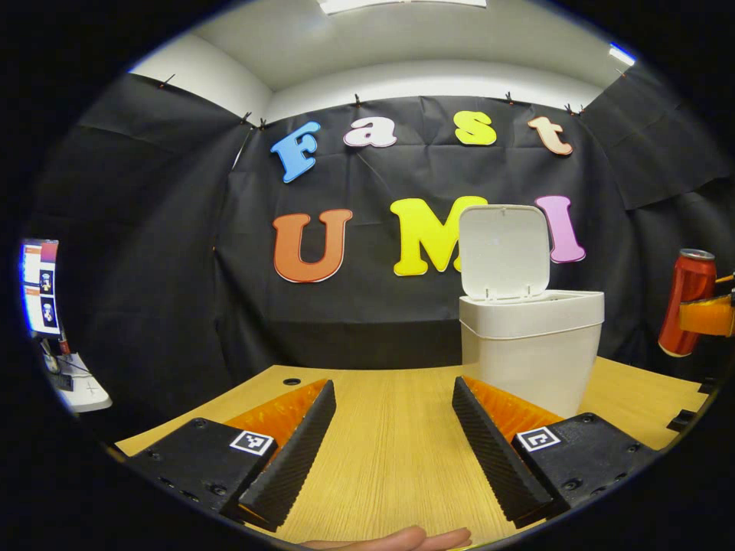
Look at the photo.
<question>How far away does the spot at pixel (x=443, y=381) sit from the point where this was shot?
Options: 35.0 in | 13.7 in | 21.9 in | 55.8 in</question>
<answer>21.9 in</answer>
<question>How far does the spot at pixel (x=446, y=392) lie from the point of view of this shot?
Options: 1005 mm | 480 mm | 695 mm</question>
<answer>480 mm</answer>
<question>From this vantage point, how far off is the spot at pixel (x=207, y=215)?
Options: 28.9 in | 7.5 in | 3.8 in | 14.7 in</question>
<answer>28.9 in</answer>
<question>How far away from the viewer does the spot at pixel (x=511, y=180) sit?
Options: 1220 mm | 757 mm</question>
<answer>757 mm</answer>
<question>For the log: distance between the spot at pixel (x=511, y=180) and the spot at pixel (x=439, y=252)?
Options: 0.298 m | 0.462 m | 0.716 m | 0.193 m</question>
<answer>0.462 m</answer>
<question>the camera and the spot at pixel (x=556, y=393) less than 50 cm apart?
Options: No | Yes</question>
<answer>Yes</answer>
